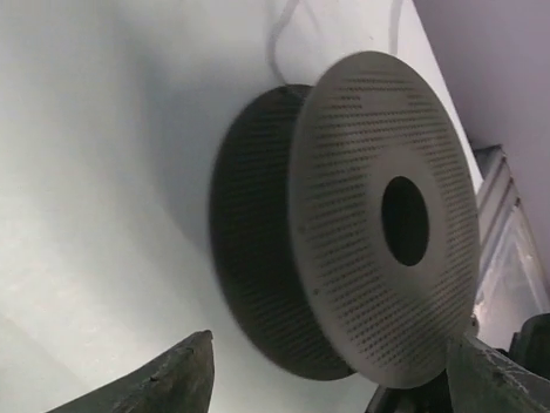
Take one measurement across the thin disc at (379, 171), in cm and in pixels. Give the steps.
Real span ≈ 18.9 cm
Opposite edges: (370, 53), (397, 388)
Apparent span = √((397 - 370)² + (388 - 53)²) = 336 px
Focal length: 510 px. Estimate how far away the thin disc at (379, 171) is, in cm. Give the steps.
Distance = focal length · real span / apparent span = 510 · 18.9 / 336 = 28.7 cm
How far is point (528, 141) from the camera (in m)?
0.576
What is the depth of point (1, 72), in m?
0.201
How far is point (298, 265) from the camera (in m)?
0.232
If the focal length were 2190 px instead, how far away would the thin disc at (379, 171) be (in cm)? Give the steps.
Distance = focal length · real span / apparent span = 2190 · 18.9 / 336 = 123.2 cm
